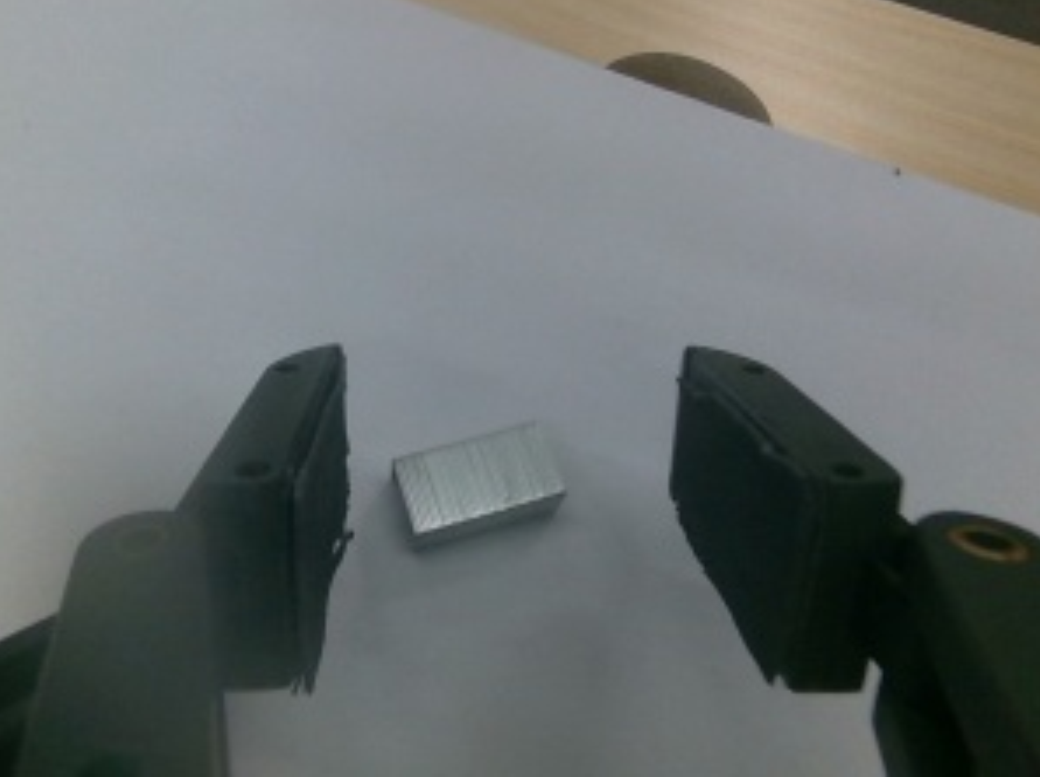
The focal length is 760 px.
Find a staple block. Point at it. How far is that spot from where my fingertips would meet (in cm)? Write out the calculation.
Where the fingertips would meet: at (503, 400), depth: about 11.2 cm
Staple block: at (481, 484), depth: about 11.3 cm
Forward = object depth - fingertip depth = 11.3 - 11.2 = 0.1 cm
Right of the fingertips: about -0.3 cm
Down from the fingertips: about 1.3 cm
Total distance = sqrt(forward^2 + right^2 + down^2) = sqrt(0.1^2 + (-0.3)^2 + 1.3^2) = 1.3 cm
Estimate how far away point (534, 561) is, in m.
0.115
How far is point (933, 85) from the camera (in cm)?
21.6
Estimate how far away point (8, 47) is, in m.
0.160
